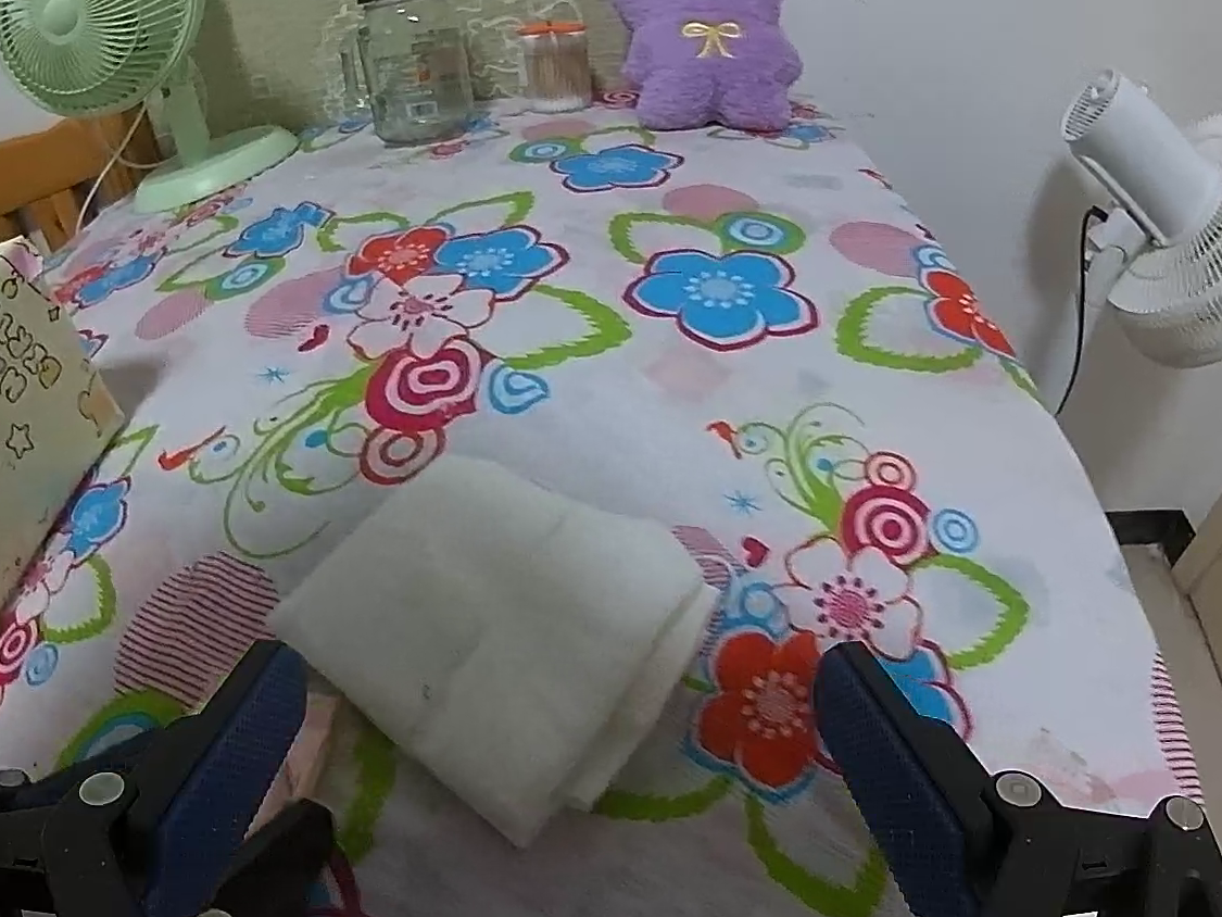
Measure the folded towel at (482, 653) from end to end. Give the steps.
Actual size ~ 7.1 cm
Endpoints: (398, 745), (613, 512)
Size in the image = sqrt((613 - 398)**2 + (745 - 512)**2) = 317 px
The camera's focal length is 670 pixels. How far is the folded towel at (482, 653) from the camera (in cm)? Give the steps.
Depth = focal length * actual size / size in the image = 670 * 7.1 / 317 = 15.0 cm
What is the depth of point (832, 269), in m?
0.282
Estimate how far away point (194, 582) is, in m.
0.186
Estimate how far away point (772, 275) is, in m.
0.281
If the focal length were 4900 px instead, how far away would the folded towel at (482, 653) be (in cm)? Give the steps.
Depth = focal length * actual size / size in the image = 4900 * 7.1 / 317 = 109.7 cm
